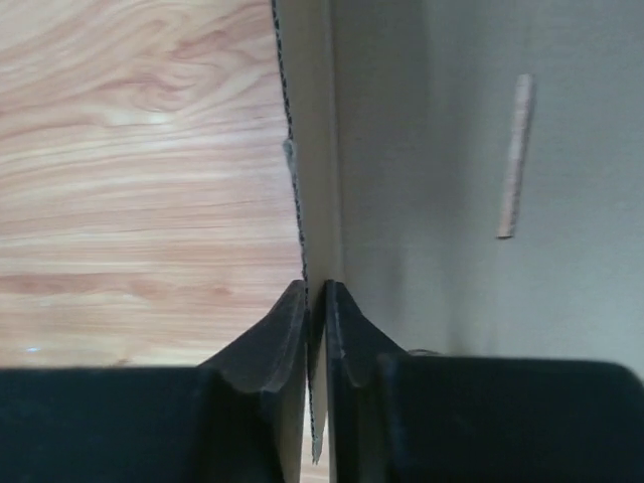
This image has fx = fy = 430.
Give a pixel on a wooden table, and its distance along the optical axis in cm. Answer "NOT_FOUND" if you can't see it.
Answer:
(95,151), 20.0 centimeters
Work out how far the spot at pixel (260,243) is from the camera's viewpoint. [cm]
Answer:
19.9 centimeters
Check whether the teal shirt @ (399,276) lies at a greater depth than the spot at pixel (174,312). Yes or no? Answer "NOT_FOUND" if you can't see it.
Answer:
NOT_FOUND
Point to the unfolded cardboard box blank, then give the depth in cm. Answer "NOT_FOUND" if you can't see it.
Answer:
(598,201), 15.1 centimeters
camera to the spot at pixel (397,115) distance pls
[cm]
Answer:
15.5 centimeters
